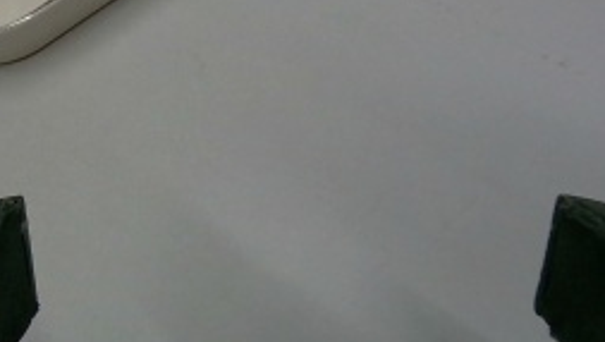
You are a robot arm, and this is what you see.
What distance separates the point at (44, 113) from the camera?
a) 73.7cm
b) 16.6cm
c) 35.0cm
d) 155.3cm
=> b)
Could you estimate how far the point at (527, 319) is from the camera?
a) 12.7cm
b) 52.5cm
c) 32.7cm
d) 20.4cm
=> a)
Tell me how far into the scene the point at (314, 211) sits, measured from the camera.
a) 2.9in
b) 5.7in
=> b)
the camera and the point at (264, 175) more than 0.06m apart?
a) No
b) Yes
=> b)
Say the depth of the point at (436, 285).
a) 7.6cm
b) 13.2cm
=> b)
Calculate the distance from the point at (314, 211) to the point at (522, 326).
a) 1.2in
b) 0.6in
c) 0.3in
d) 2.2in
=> d)
